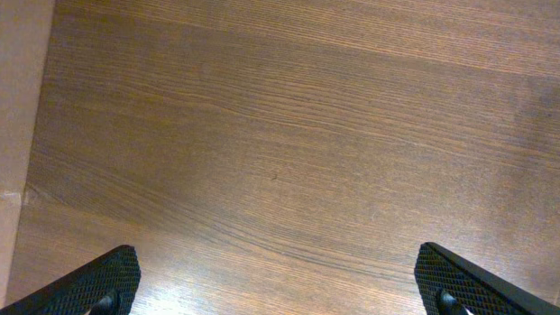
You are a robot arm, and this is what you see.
<question>How far away does the spot at pixel <46, 180> sit from the point where this was shot? Tell me briefly.</question>
<answer>Depth: 41.7 cm.</answer>
<question>Given the spot at pixel <467, 248> and the spot at pixel <57, 172>, return the one farther from the camera. Tell me briefly.</question>
<answer>The spot at pixel <57, 172> is more distant.</answer>
<question>How far is the spot at pixel <46, 180> away from the spot at pixel <316, 50>? Tell me briefly.</question>
<answer>Close to 42.0 cm.</answer>
<question>If I'm looking through this camera, how far away is the spot at pixel <539, 12>? Tell me briefly.</question>
<answer>Its depth is about 33.0 cm.</answer>
<question>Is it more than 20 cm from the camera to the spot at pixel <51, 32>?</question>
<answer>Yes</answer>
<question>How far away from the viewer does the spot at pixel <316, 50> sit? Tell me briefly.</question>
<answer>I'd say 36.5 cm.</answer>
<question>How far into the scene is the spot at pixel <299, 73>, counting from the camera? Tell me briefly.</question>
<answer>Looks like 36.8 cm.</answer>
